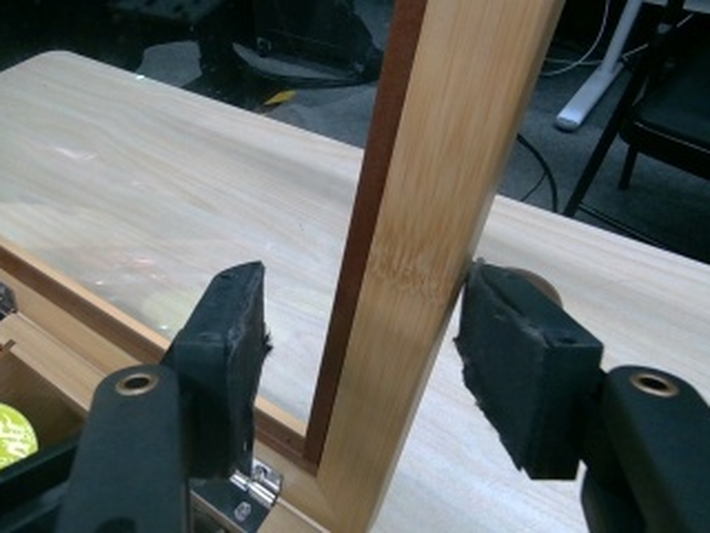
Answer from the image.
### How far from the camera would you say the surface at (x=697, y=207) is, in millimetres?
1286 mm.

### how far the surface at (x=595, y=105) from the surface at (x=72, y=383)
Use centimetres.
174.4 cm.

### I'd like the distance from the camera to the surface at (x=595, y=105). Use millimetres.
1578 mm.

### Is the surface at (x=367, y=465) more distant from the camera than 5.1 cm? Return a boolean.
True

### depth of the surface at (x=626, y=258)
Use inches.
12.4 in.

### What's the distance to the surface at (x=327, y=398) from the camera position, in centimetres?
10.5 cm.

